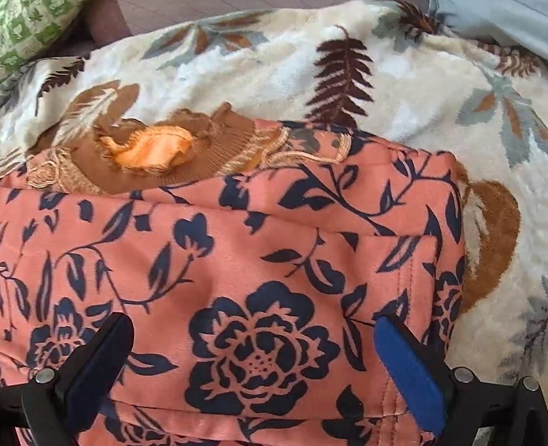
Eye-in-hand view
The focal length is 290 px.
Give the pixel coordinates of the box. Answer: I don't see any box in this image.
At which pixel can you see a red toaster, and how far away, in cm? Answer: I don't see any red toaster in this image.
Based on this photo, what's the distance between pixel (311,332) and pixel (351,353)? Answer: approx 2.3 cm
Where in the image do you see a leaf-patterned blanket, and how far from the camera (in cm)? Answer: (414,109), 20.9 cm
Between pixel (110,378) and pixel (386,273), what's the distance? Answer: ~13.3 cm
